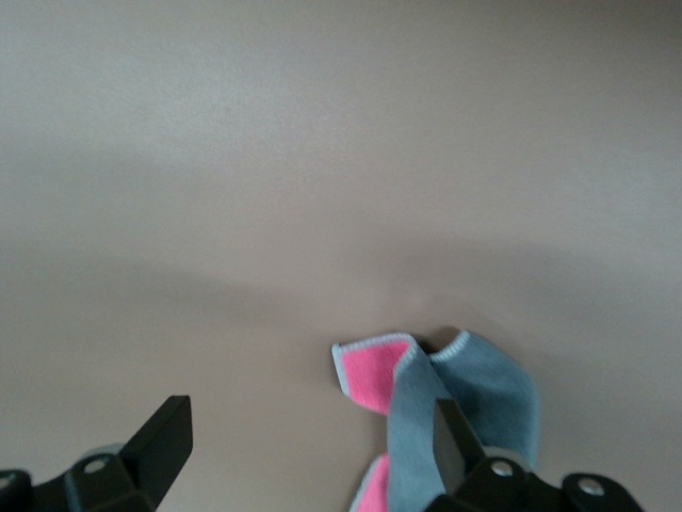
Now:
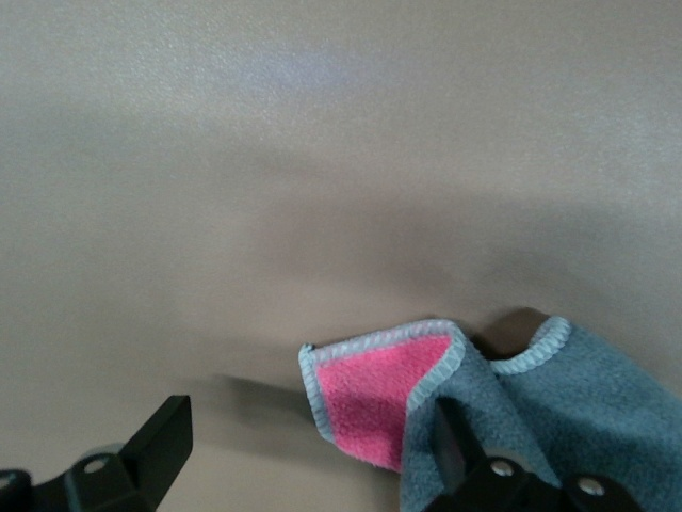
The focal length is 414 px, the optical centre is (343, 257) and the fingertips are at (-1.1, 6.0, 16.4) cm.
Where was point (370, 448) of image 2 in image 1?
[369, 400]
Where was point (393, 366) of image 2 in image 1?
[382, 356]
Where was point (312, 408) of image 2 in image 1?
[339, 378]
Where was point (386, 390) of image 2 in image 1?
[378, 371]
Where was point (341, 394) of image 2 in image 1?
[354, 371]
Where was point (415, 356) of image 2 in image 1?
[393, 351]
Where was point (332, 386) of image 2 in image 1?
[350, 366]
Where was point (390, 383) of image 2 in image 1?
[380, 366]
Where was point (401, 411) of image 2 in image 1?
[385, 379]
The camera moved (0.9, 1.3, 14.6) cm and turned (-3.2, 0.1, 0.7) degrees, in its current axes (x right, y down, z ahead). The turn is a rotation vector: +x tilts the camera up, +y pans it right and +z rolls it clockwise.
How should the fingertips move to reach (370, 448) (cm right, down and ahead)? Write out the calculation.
In image 1: (369, 400)
Lens distortion: small
Without the rotation = (369, 400) rotated by (3.2, -0.1, -0.7) degrees = (369, 374)
Shift in y = 374 - 448 = -74 px
Pixels from centre = 374 - 257 = 117 px
Depth = (focal length · move down - pixels from centre · move ahead) / shift = (414 · 1.3 - 117 · 14.6) / (-74) = (538.2 - 1708.2) / (-74) = -1170 / (-74) = 15.8 cm
Right of the camera = (x - centre x) · depth / focal length = (370 - 343) · 15.8 / 414 = 1.0 cm
Down from the camera = (y - centre y) · depth / focal length = (448 - 257) · 15.8 / 414 = 7.3 cm
From the fingertips = (right, down, depth) - fingertips = (1.0, 7.3, 15.8) - (-1.1, 6.0, 16.4) = (2.1, 1.3, -0.6) cm
Between the fingers? maybe
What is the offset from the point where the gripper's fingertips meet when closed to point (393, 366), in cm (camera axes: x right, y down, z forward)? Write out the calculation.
In image 1: (382, 356)
Lens distortion: small
Without the rotation = (382, 356) rotated by (3.2, -0.1, -0.7) degrees = (382, 331)
Shift in y = 331 - 366 = -35 px
Pixels from centre = 331 - 257 = 74 px
Depth = (focal length · move down - pixels from centre · move ahead) / shift = (414 · 1.3 - 74 · 14.6) / (-35) = (538.2 - 1080.4) / (-35) = -542.2 / (-35) = 15.5 cm
Right of the camera = (x - centre x) · depth / focal length = (393 - 343) · 15.5 / 414 = 1.9 cm
Down from the camera = (y - centre y) · depth / focal length = (366 - 257) · 15.5 / 414 = 4.1 cm
From the fingertips = (right, down, depth) - fingertips = (1.9, 4.1, 15.5) - (-1.1, 6.0, 16.4) = (3.0, -1.9, -0.9) cm
Between the fingers? no
